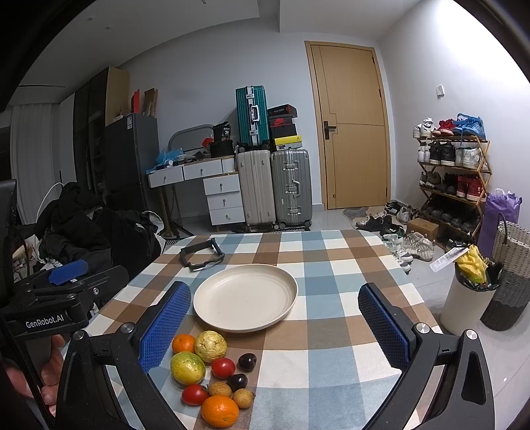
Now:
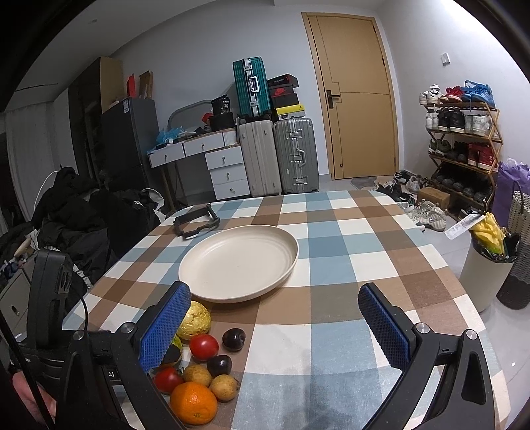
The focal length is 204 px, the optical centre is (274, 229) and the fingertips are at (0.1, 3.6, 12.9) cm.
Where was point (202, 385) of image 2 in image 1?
[227, 397]
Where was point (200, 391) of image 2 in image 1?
[227, 401]
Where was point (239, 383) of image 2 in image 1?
[254, 395]
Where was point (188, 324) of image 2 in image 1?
[211, 350]
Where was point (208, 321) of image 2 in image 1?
[226, 347]
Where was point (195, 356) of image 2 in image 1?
[217, 375]
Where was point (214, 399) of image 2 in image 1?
[237, 407]
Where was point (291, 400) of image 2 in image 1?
[295, 406]
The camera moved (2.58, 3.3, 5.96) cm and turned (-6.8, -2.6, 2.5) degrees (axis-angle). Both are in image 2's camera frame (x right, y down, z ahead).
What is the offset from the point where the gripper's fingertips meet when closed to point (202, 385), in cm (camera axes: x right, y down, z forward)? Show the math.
Same point in image 1: (227, 397)
Lens distortion: too large to triangulate
Depth ≈ 13.0 cm
Right of the camera ≈ -6.3 cm
Down from the camera ≈ 13.7 cm
From the fingertips = (right, down, depth) - fingertips = (-6.3, 13.7, 13.0) - (0.1, 3.6, 12.9) = (-6.4, 10.1, 0.1) cm
Would the fingertips close on that exact spot? no
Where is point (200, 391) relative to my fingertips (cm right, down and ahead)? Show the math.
Same point in image 1: (227, 401)
Lens distortion: too large to triangulate
Depth ≈ 12.0 cm
Right of the camera ≈ -6.1 cm
Down from the camera ≈ 13.5 cm
From the fingertips = (right, down, depth) - fingertips = (-6.1, 13.5, 12.0) - (0.1, 3.6, 12.9) = (-6.2, 9.9, -0.9) cm
Would the fingertips close on that exact spot? no
